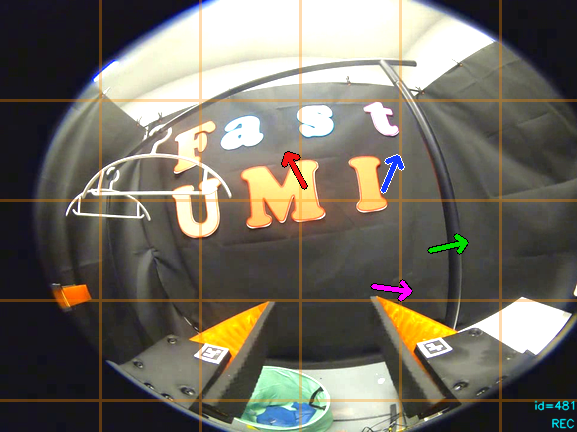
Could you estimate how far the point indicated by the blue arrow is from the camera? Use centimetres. 84.7 cm.
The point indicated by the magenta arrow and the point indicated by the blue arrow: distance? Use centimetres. 82.8 cm.
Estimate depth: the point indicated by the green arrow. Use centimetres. 68.9 cm.
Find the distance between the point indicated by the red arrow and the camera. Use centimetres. 91.1 cm.
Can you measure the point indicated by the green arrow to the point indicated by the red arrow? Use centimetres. 108.7 cm.
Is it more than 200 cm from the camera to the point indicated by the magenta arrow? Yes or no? No.
